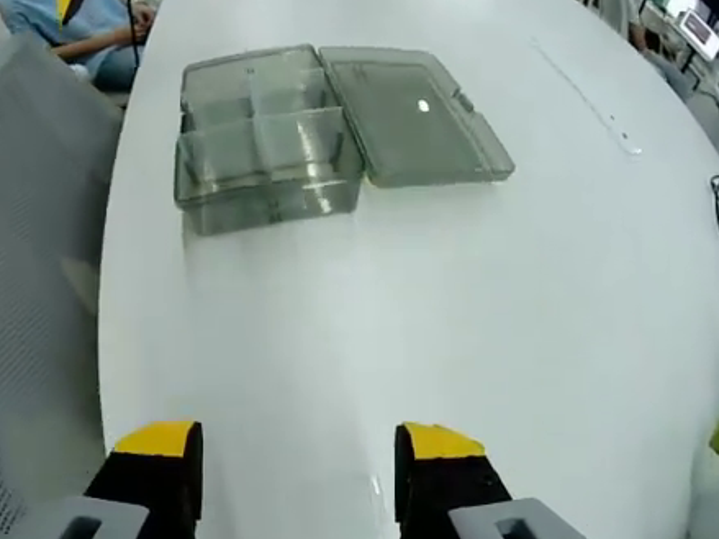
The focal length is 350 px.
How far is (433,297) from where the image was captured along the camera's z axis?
21.7 centimetres

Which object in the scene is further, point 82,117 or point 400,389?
point 82,117

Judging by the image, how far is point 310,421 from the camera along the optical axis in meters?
0.18

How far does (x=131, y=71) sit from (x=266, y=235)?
3.102ft

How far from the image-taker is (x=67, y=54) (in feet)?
2.04

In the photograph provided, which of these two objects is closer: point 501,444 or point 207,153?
point 501,444

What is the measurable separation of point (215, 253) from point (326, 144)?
0.11 m

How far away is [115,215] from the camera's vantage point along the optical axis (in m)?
0.22

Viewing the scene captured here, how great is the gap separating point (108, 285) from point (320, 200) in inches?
6.23

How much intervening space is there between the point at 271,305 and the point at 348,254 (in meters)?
0.06

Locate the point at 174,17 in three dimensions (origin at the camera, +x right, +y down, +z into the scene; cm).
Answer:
(-26.3, -39.6, 37.2)

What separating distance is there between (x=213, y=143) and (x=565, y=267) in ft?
0.90

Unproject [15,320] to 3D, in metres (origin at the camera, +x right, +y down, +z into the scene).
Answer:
(-0.206, 0.032, 0.131)

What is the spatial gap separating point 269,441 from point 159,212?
7.03 inches

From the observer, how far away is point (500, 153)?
0.24 meters

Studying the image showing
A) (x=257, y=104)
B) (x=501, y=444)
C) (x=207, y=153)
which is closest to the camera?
(x=501, y=444)

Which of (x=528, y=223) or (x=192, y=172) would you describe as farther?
(x=528, y=223)

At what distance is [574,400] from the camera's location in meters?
0.20

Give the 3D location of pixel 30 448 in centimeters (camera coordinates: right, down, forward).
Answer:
(-17.5, 10.2, 10.5)

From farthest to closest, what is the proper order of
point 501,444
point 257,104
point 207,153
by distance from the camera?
point 257,104 > point 207,153 > point 501,444

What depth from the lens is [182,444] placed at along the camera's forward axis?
0.254ft

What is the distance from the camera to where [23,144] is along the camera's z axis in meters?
0.16

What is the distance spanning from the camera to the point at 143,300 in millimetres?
193
